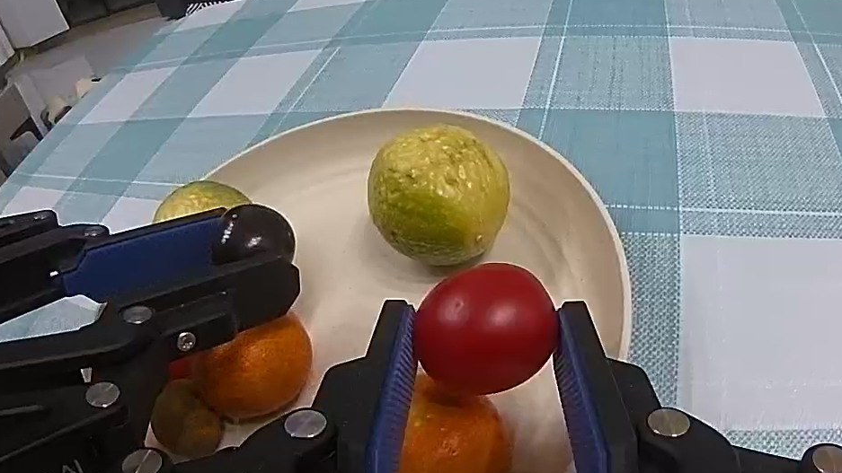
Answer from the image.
Prompt: If you use the red tomato at column 484, row 328 as a reference, is the plate at column 310, row 170 on the left or the right in the photo?
Response: left

Prompt: On screen, relative to the red tomato at column 484, row 328, is the plate at column 310, row 170 up or down?
Response: up

Prompt: Is the red tomato at column 484, row 328 narrow enough for gripper fingers that max out at 5.7 cm? Yes or no?
Response: yes

Prompt: Which is true of the red tomato at column 484, row 328 compared with the plate at column 310, row 170: it is farther from the camera, or it is closer to the camera?
Response: closer

